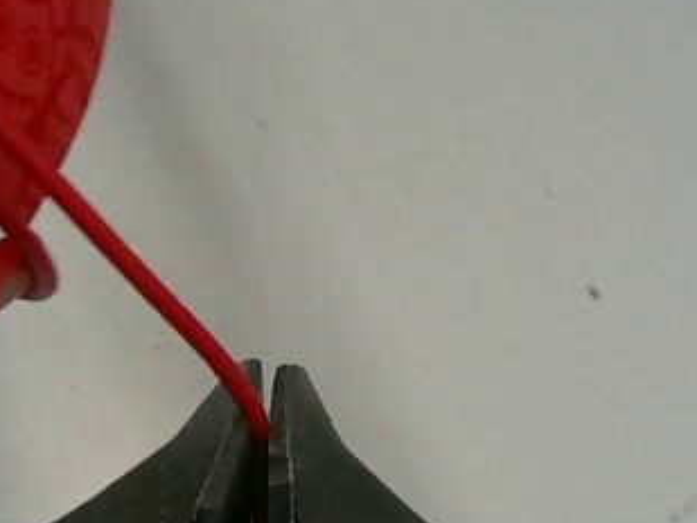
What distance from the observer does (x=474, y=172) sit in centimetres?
45.1

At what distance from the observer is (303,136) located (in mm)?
430

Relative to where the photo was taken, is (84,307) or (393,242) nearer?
(84,307)

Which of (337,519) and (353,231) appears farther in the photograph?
(353,231)

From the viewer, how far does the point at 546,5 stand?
505mm

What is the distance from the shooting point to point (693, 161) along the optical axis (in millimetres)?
494

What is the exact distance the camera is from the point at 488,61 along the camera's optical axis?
47.9cm

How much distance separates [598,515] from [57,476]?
0.782ft

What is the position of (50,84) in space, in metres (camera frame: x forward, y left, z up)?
(0.121, 0.041, 0.025)

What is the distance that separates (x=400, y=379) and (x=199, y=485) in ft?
1.014

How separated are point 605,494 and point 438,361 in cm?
9.8

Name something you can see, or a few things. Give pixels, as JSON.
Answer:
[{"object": "thin red cable", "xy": [147, 278]}]

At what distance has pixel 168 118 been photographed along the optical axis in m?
0.412

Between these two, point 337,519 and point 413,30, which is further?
point 413,30

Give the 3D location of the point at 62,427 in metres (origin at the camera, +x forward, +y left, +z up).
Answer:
(0.348, 0.115, -0.067)

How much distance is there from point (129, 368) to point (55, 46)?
260 millimetres

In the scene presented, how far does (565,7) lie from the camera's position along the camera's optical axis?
0.508 meters

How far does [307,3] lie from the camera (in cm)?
45.9
